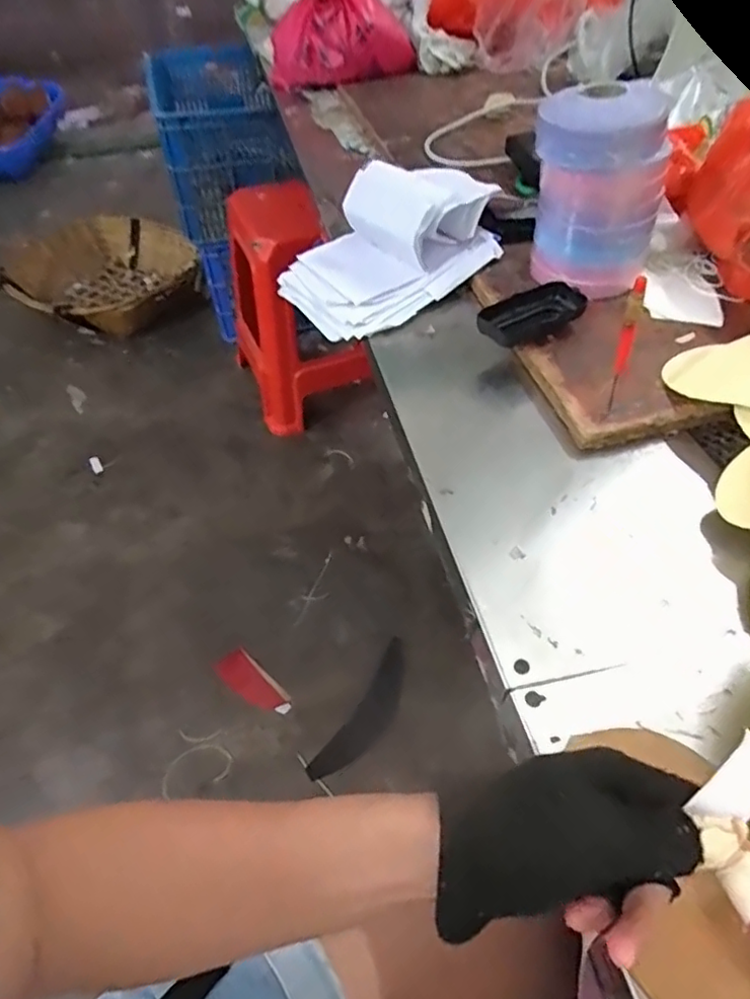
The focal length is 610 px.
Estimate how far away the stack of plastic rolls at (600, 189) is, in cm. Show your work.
Opposite edges: (603, 84), (596, 300)
Physical size ≈ 21.6 cm
Apparent size = √((603 - 596)² + (300 - 84)²) = 216 px
Distance = focal length · physical size / apparent size = 610 · 21.6 / 216 = 61.0 cm
